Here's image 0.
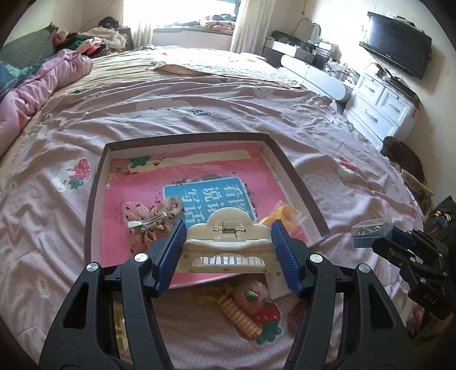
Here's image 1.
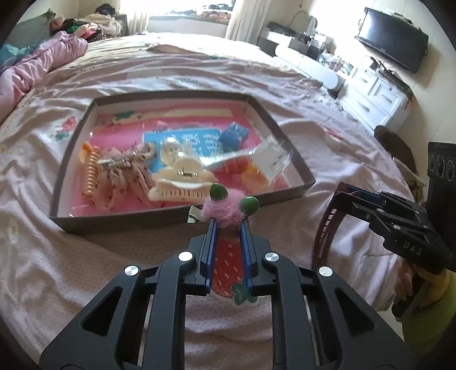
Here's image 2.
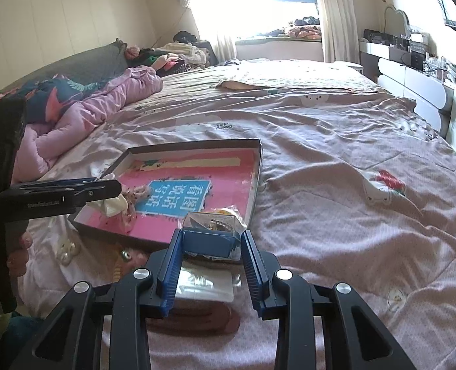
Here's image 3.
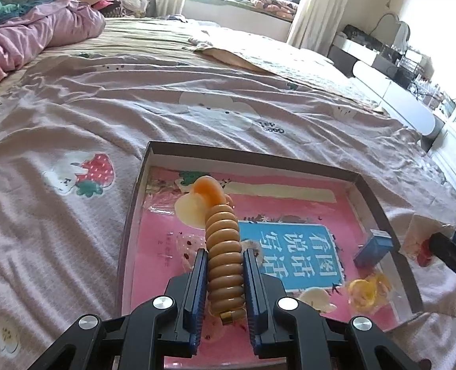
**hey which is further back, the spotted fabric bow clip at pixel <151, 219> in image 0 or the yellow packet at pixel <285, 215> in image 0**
The yellow packet.

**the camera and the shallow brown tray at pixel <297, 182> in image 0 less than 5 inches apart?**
Nope.

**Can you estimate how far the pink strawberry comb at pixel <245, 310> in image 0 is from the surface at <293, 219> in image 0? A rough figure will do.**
6 inches.

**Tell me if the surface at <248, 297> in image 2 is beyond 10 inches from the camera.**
Nope.

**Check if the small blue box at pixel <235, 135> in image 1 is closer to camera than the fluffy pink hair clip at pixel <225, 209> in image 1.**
Nope.

